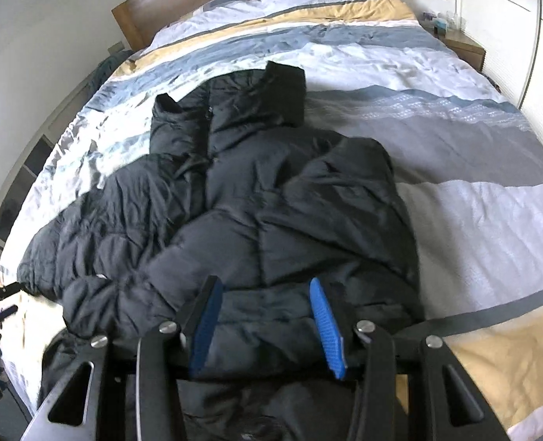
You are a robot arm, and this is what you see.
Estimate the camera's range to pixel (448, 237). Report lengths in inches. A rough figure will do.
9 inches

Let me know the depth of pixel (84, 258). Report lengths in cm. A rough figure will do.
30 centimetres

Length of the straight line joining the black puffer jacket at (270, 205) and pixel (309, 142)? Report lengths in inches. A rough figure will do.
5 inches

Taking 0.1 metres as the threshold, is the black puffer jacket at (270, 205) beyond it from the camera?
Yes

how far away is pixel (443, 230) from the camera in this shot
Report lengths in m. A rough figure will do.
0.24 metres

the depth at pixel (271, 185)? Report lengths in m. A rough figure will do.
0.28 metres

